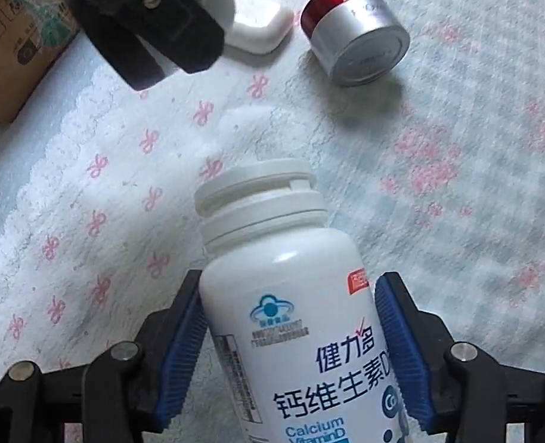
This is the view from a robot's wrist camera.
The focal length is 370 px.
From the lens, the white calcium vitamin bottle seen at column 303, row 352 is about 0.076 m away.
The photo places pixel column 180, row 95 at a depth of 0.219 m.
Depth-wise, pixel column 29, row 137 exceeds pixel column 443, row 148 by 0.038 m.
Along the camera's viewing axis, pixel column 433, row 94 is 0.197 m out.
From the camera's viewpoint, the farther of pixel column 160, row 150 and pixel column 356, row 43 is pixel column 160, row 150.
